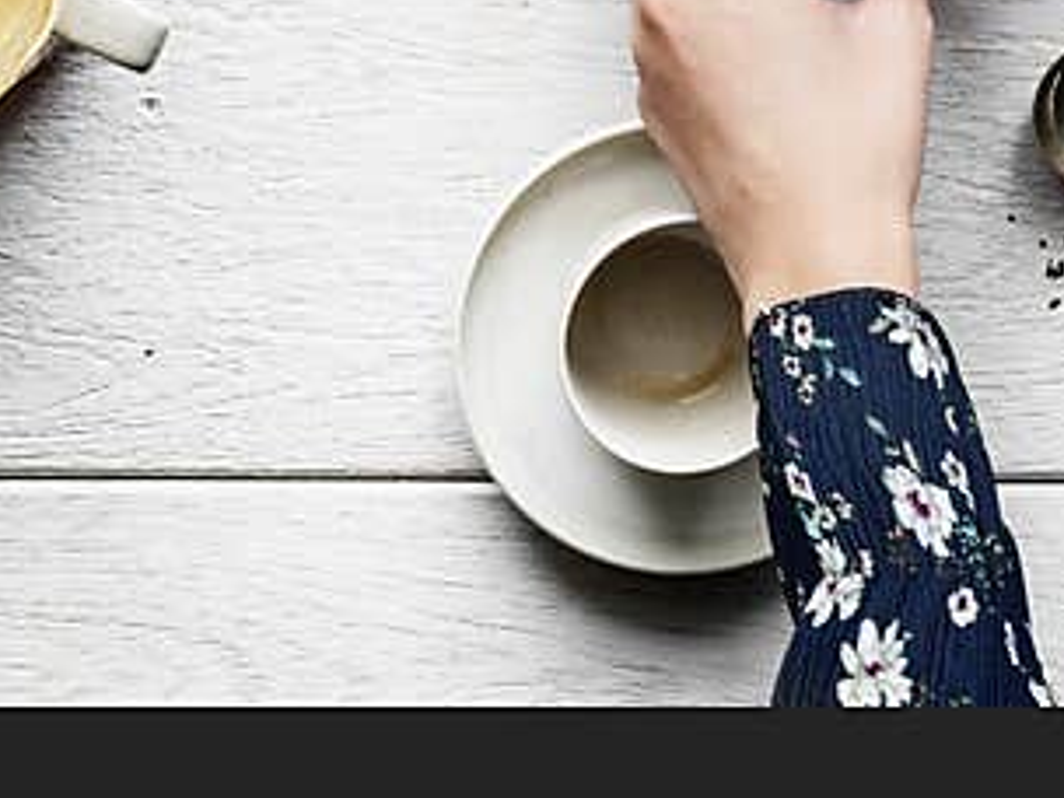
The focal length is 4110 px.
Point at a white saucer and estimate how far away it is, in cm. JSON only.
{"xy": [540, 397], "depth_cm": 116.6}
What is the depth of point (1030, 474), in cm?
117.8
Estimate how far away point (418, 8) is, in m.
1.183
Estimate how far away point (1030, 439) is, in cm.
117.8
